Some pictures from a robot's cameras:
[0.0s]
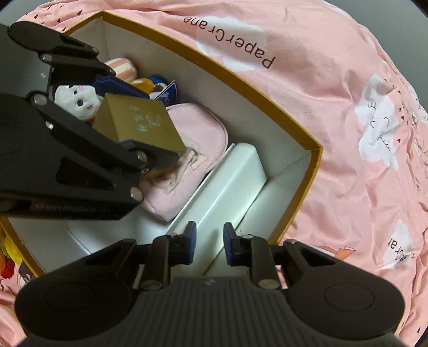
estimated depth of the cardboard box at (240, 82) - 15 centimetres
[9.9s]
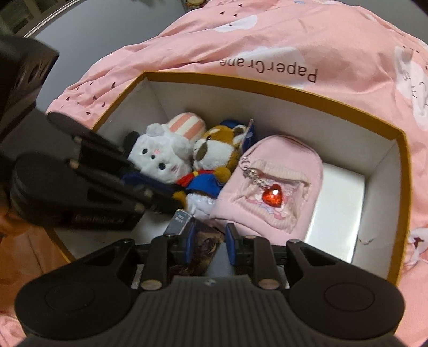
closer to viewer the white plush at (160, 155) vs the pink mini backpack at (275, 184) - The pink mini backpack
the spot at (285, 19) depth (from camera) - 29 centimetres
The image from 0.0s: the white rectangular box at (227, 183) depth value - 20 centimetres
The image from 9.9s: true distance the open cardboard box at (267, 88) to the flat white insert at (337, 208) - 14 centimetres
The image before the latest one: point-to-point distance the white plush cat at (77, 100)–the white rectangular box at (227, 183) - 19 centimetres
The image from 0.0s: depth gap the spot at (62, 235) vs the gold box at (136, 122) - 6 centimetres
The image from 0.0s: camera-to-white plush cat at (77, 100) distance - 17 centimetres
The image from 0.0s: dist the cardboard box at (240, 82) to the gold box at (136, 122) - 9 centimetres
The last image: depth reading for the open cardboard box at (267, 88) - 16 centimetres
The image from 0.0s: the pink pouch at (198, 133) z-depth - 19 centimetres
